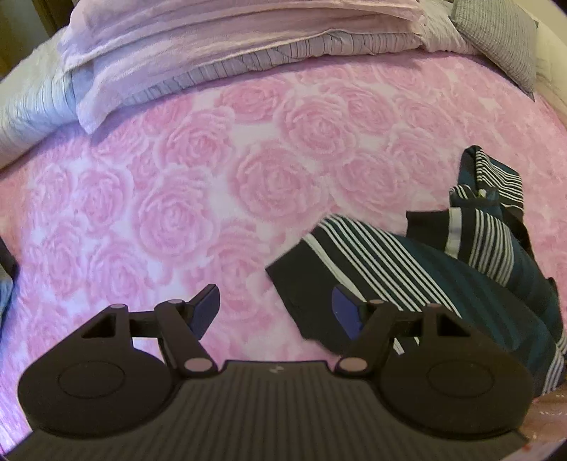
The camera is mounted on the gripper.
[request] Distance between the point at [297, 57] and the point at [478, 184] please
I need it in cm. Number only.
[reply] 42.1
[request] What's the distance to the point at [425, 236] from the camera position in cm? Number only.
[reply] 31.3
[request] Checking: how far is the point at [152, 213] from my camera right now in cm? Number only.
[reply] 34.2
[request] For the log: distance between the point at [117, 193] and the point at [423, 173] in cm? Number only.
[reply] 47.5
[request] Tell me if the point at [423, 173] is nearer to the camera than 10cm. (Y/N)
[reply] N
[request] Distance of the point at [396, 107] from the lens in cm? Number only.
[reply] 43.1
